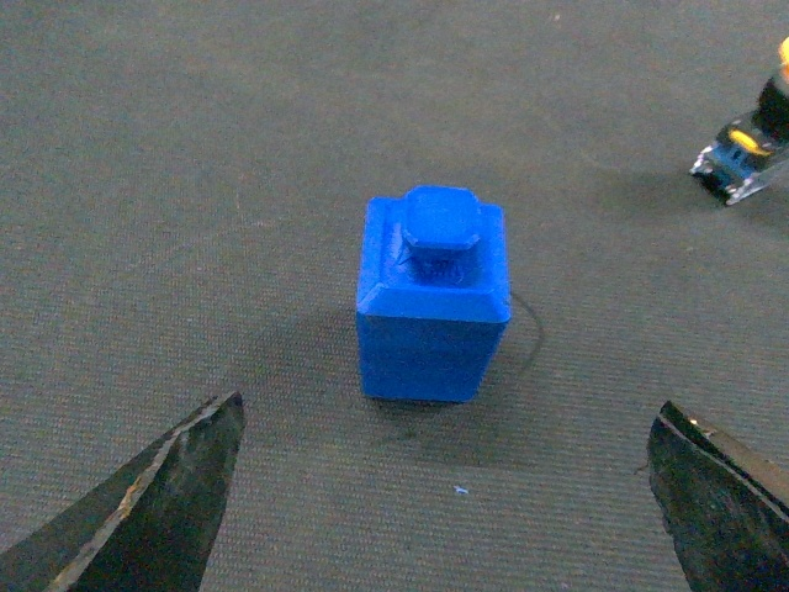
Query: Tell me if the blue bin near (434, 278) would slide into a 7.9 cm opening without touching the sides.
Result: Yes
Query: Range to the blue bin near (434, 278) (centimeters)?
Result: Estimated at 14.4 cm.
